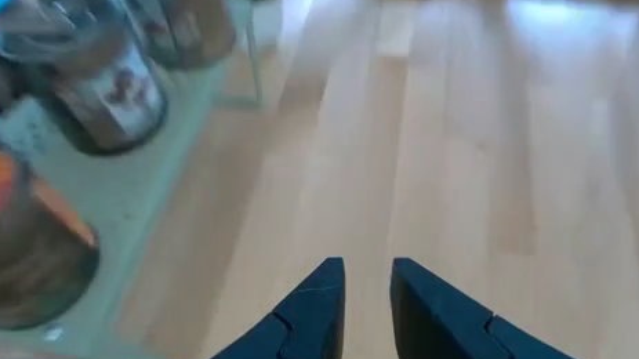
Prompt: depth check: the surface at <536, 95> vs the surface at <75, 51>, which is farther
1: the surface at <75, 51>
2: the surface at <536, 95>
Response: 2: the surface at <536, 95>

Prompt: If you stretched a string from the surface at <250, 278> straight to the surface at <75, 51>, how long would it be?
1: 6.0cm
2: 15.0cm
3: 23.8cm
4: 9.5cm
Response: 3: 23.8cm

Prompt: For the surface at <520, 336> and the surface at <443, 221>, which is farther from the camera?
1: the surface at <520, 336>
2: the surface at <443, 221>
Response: 2: the surface at <443, 221>

